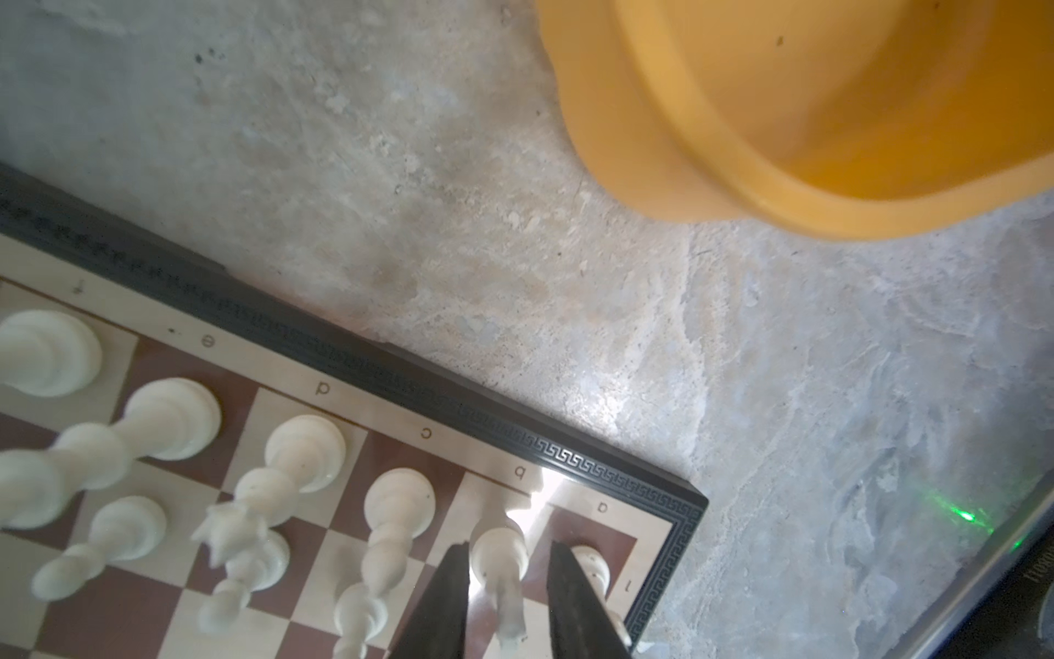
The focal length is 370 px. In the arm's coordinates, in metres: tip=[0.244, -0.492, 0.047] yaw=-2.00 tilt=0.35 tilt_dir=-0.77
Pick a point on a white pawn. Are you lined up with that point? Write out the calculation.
White pawn: at (258, 566)
Where the gripper would land: (496, 511)
Gap right in the picture ≈ -0.066 m
Gap up in the picture ≈ -0.005 m
Picture right, in the arm's axes = (cos(yaw), sin(yaw)) = (cos(-2.00), sin(-2.00)) = (-0.416, -0.909)
Picture up, in the arm's axes = (-sin(yaw), cos(yaw)) = (0.909, -0.416)
Move = gap right × picture right + gap up × picture up = -0.066 × (-0.416, -0.909) + (-0.005) × (0.909, -0.416) = (0.023, 0.062) m
Goal = tip + move = (0.244, -0.492) + (0.023, 0.062) = (0.267, -0.430) m
Length of the move = √(0.023² + 0.062²) = 0.066 m
Lined up (within 0.02 m)? 0.066 ≥ 0.02, so no
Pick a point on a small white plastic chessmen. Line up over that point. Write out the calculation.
Small white plastic chessmen: at (129, 523)
Where the gripper would land: (496, 511)
Gap right in the picture ≈ -0.098 m
Gap up in the picture ≈ 0.008 m (as if seen from straight overhead; perspective puts the point's pixel below the landing spot)
Picture right, in the arm's axes = (cos(yaw), sin(yaw)) = (cos(-2.00), sin(-2.00)) = (-0.416, -0.909)
Picture up, in the arm's axes = (-sin(yaw), cos(yaw)) = (0.909, -0.416)
Move = gap right × picture right + gap up × picture up = -0.098 × (-0.416, -0.909) + 0.008 × (0.909, -0.416) = (0.048, 0.086) m
Goal = tip + move = (0.244, -0.492) + (0.048, 0.086) = (0.292, -0.406) m
Length of the move = √(0.048² + 0.086²) = 0.098 m
Lined up before the move (within 0.02 m)? 0.098 ≥ 0.02, so no
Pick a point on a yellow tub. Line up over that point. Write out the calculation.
Yellow tub: at (836, 117)
Where the gripper would land: (496, 511)
Gap right in the picture ≈ 0.113 m
Gap up in the picture ≈ 0.119 m
Picture right, in the arm's axes = (cos(yaw), sin(yaw)) = (cos(-2.00), sin(-2.00)) = (-0.416, -0.909)
Picture up, in the arm's axes = (-sin(yaw), cos(yaw)) = (0.909, -0.416)
Move = gap right × picture right + gap up × picture up = 0.113 × (-0.416, -0.909) + 0.119 × (0.909, -0.416) = (0.061, -0.152) m
Goal = tip + move = (0.244, -0.492) + (0.061, -0.152) = (0.305, -0.644) m
Length of the move = √(0.061² + (-0.152)²) = 0.164 m
Lined up before the move (within 0.02 m)? 0.164 ≥ 0.02, so no
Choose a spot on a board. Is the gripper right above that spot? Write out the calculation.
Board: at (173, 317)
Where the gripper would land: (496, 511)
Gap right in the picture ≈ -0.085 m
Gap up in the picture ≈ 0.059 m
Picture right, in the arm's axes = (cos(yaw), sin(yaw)) = (cos(-2.00), sin(-2.00)) = (-0.416, -0.909)
Picture up, in the arm's axes = (-sin(yaw), cos(yaw)) = (0.909, -0.416)
Move = gap right × picture right + gap up × picture up = -0.085 × (-0.416, -0.909) + 0.059 × (0.909, -0.416) = (0.089, 0.053) m
Goal = tip + move = (0.244, -0.492) + (0.089, 0.053) = (0.333, -0.439) m
Length of the move = √(0.089² + 0.053²) = 0.104 m
Lined up (within 0.02 m)? 0.104 ≥ 0.02, so no
